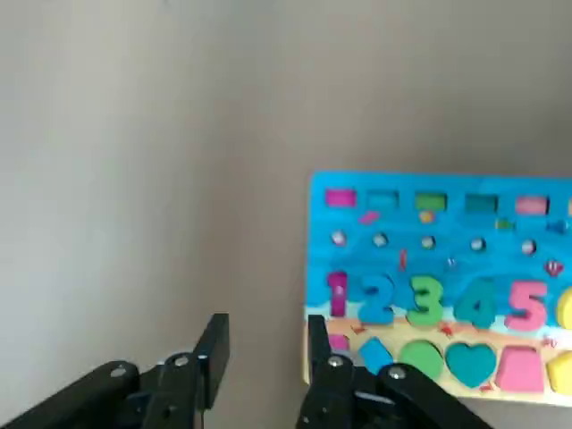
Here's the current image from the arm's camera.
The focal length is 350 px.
[request] From this photo, how wide is the teal heart (millimeters)?
[reply] 37
[request] Depth of the green circle from the viewer (millimeters)?
[reply] 279
[request] Let me know the depth of the teal heart. [millimeters]
[reply] 275
[request] Say how far the teal heart @ (471, 365) is from the green circle @ (422, 359). [millimeters]
[reply] 39
